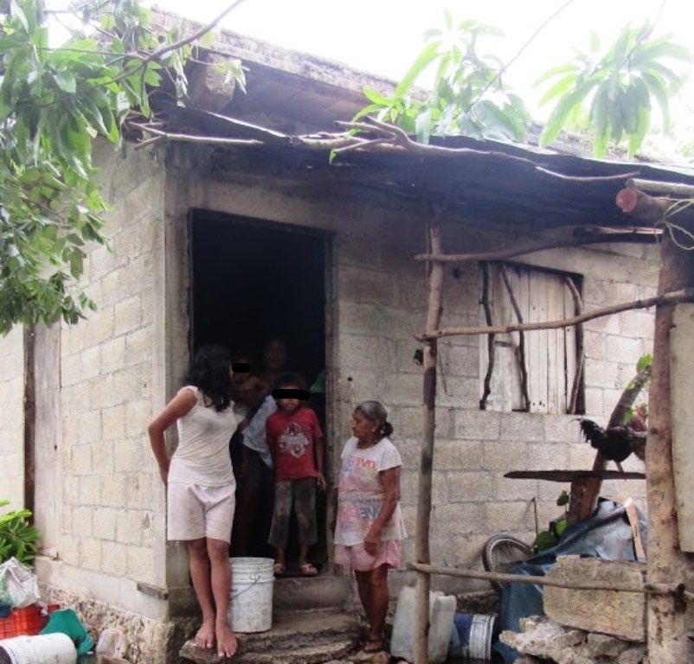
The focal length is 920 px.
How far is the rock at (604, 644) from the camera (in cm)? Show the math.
Edges: (585, 643), (628, 646)
Actual size ≈ 22.8 cm
Apparent size = √((628 − 585)² + (646 − 643)²) = 43 px
Depth = focal length × actual size / apparent size = 920 × 22.8 / 43 = 487.8 cm
